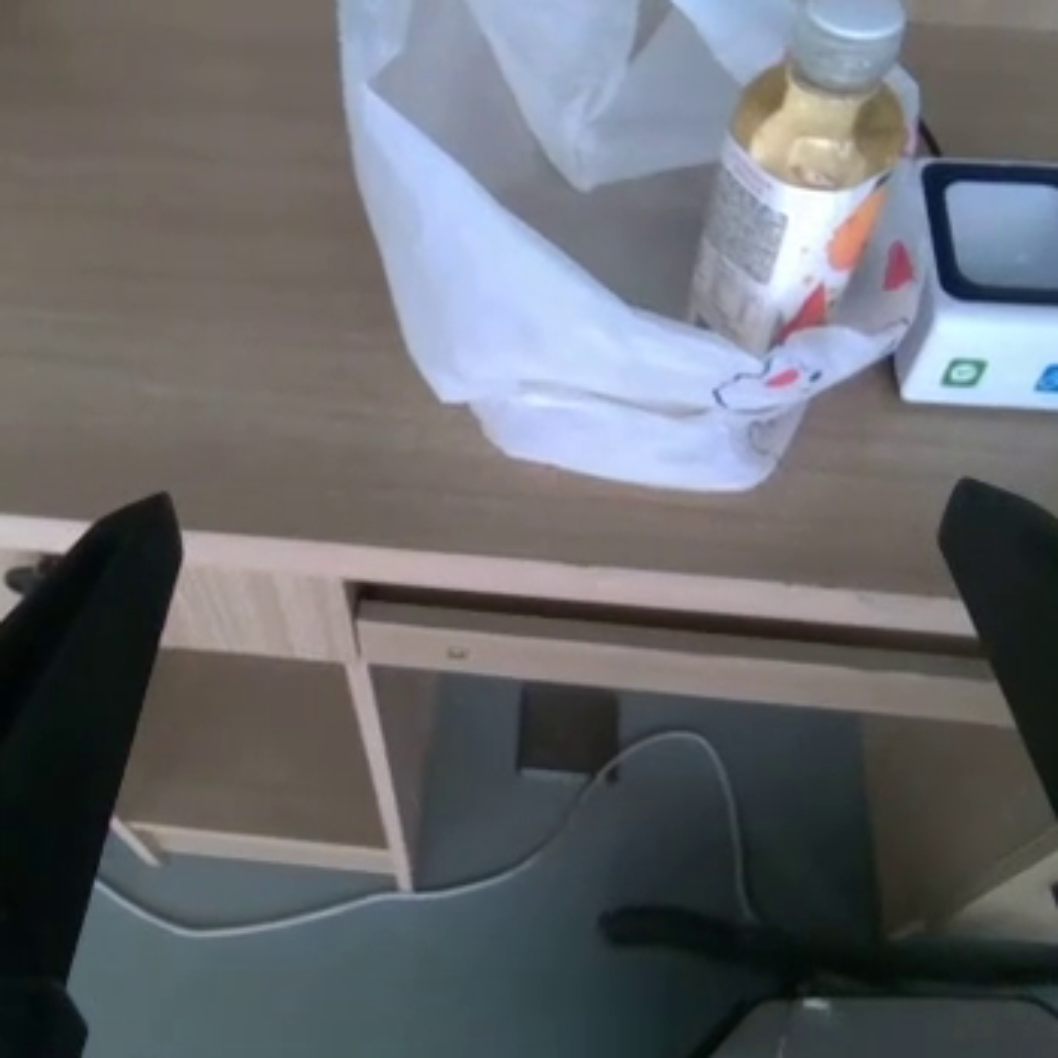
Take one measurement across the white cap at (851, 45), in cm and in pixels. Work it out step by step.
Actual size ≈ 3.7 cm
Edges: (792, 45), (898, 45)
Size in pixels = 898 - 792 = 106 px
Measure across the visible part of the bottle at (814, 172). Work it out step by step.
Actual size ≈ 6.5 cm
Edges: (728, 140), (881, 197)
Size in pixels = √((881 - 728)² + (197 - 140)²) = 163 px
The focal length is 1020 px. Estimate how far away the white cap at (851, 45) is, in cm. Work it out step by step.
Depth = focal length · actual size / size in pixels = 1020 · 3.7 / 106 = 35.6 cm
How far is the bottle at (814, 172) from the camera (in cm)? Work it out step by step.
Depth = focal length · actual size / size in pixels = 1020 · 6.5 / 163 = 40.7 cm
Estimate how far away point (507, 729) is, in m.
1.15
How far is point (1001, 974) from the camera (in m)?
1.01
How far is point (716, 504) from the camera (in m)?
0.46
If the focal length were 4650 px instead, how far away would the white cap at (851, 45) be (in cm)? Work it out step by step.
Depth = focal length · actual size / size in pixels = 4650 · 3.7 / 106 = 162.3 cm
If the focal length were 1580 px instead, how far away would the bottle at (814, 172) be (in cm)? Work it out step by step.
Depth = focal length · actual size / size in pixels = 1580 · 6.5 / 163 = 63.0 cm
